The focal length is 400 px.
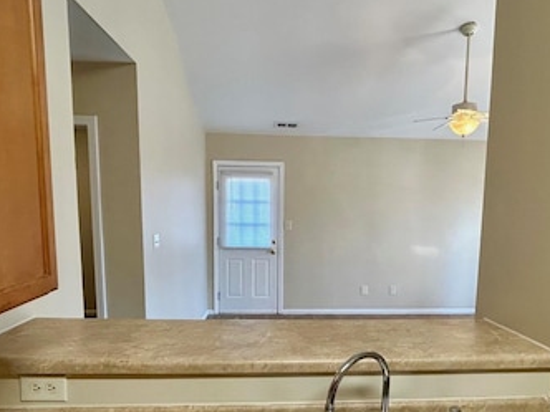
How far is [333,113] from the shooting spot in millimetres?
4842

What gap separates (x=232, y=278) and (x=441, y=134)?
11.3ft

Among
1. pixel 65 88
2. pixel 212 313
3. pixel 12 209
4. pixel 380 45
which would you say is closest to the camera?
pixel 12 209

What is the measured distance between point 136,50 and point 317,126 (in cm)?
291

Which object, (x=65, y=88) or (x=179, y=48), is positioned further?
(x=179, y=48)

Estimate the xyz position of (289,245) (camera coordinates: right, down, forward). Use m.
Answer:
(0.22, 0.59, 5.46)

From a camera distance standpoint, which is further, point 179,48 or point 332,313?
point 332,313

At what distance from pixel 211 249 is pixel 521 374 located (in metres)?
4.77

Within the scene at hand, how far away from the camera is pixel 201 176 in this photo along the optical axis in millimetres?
5165

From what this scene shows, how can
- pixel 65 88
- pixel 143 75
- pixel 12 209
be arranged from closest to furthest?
1. pixel 12 209
2. pixel 65 88
3. pixel 143 75

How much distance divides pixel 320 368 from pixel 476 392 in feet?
1.43

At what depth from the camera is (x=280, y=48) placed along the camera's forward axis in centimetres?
378

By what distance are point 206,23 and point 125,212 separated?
1817mm

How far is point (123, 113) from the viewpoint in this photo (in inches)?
106

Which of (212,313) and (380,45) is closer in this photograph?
(380,45)

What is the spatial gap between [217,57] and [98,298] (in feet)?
8.03

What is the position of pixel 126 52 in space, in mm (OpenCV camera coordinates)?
(-825, -843, 2465)

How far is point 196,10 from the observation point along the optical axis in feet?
11.2

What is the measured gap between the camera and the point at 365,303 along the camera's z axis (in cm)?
550

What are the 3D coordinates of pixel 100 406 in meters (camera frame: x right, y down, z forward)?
(-0.43, 0.50, 0.96)

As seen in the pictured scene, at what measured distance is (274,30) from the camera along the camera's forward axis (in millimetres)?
3574

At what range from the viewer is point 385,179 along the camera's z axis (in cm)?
548

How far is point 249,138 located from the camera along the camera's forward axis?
5.50m
